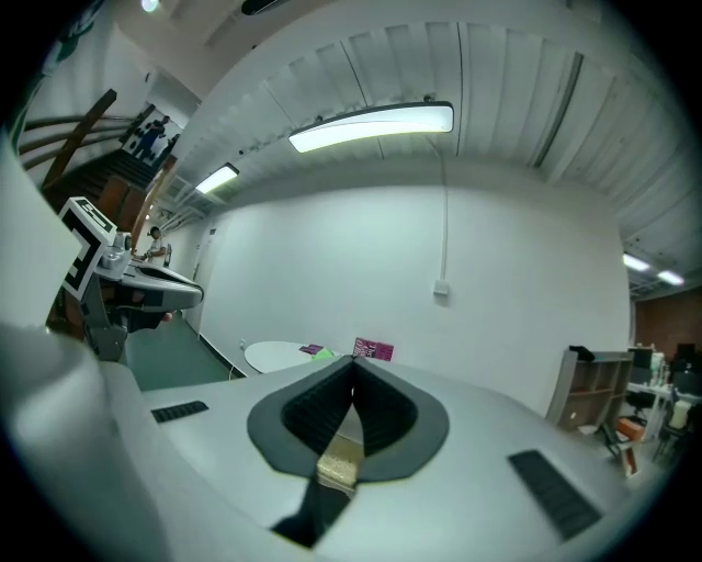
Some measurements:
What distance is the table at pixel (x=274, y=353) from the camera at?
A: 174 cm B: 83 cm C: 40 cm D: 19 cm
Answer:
B
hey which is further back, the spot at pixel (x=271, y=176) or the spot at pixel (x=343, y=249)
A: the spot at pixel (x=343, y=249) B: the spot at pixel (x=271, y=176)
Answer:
B
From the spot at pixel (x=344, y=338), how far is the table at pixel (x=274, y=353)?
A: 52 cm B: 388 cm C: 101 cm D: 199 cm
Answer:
A
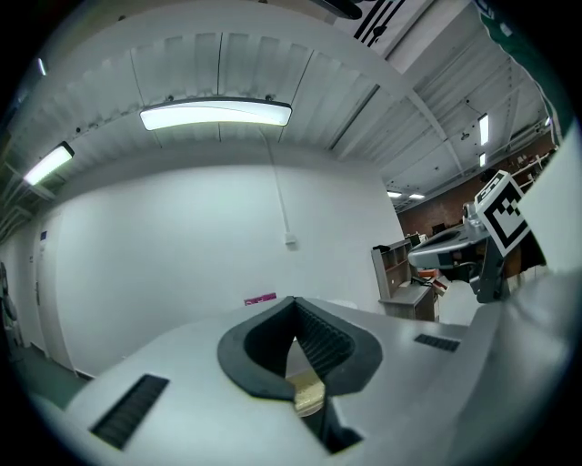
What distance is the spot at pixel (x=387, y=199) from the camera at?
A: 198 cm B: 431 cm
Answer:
A
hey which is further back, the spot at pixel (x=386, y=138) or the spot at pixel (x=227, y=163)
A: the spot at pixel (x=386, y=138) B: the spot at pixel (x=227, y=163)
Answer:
A
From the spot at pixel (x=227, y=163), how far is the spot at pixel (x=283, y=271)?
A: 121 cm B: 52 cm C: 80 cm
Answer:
A
